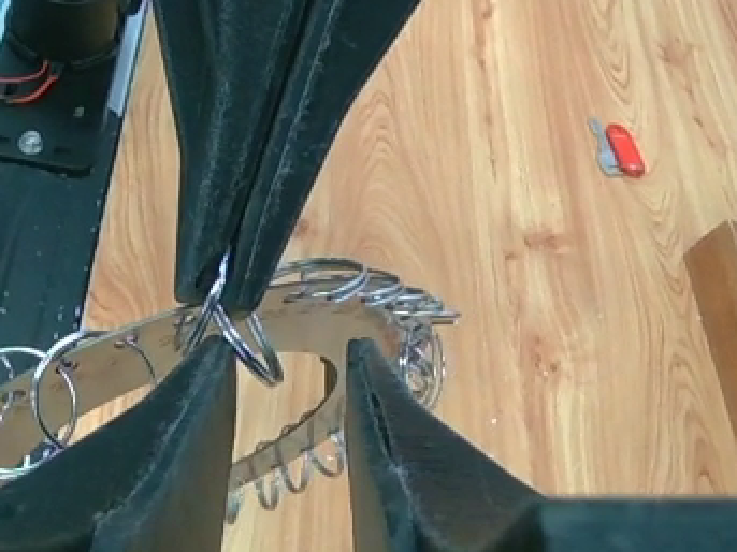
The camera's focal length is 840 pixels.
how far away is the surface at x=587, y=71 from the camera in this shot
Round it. approx. 67 centimeters
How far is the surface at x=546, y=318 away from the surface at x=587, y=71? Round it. approx. 24 centimeters
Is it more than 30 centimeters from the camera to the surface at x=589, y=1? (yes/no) yes
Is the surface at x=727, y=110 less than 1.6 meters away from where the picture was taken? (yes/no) yes
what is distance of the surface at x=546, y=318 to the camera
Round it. approx. 54 centimeters
